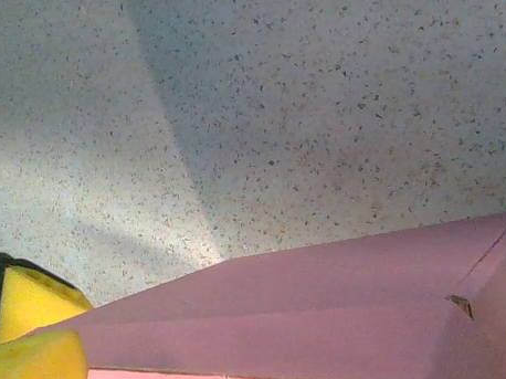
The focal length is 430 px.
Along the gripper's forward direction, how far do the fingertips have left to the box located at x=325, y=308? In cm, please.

1.4 cm

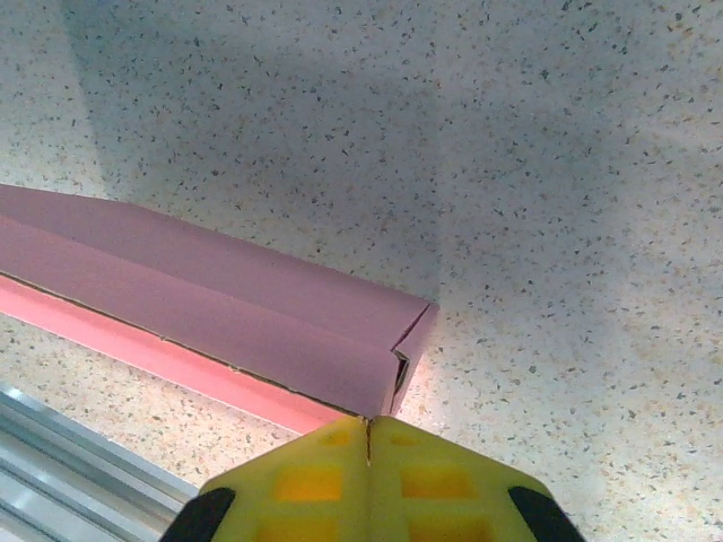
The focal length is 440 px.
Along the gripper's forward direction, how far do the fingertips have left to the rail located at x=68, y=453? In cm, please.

14.6 cm

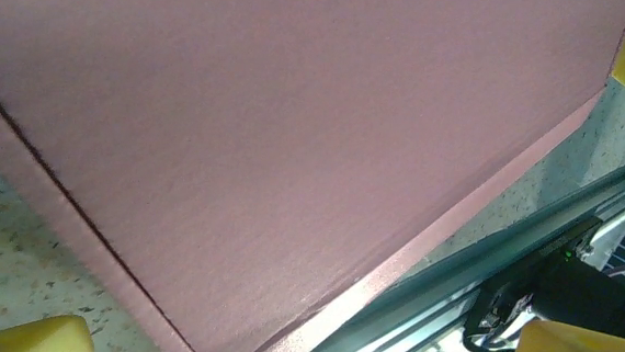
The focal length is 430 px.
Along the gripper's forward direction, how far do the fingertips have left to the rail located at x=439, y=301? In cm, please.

15.3 cm

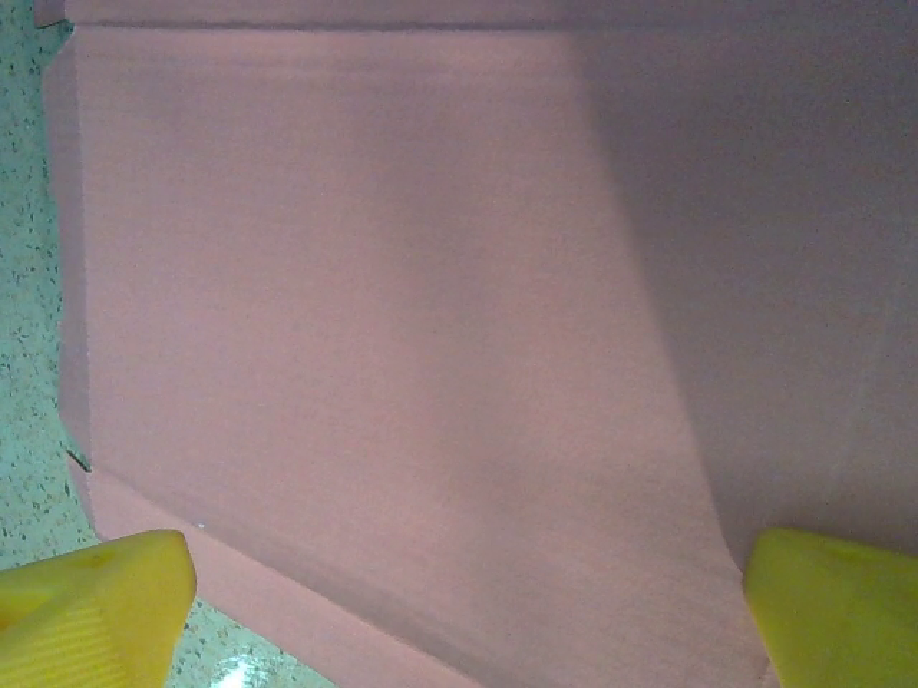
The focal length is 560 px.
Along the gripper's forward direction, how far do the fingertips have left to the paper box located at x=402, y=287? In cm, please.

4.6 cm

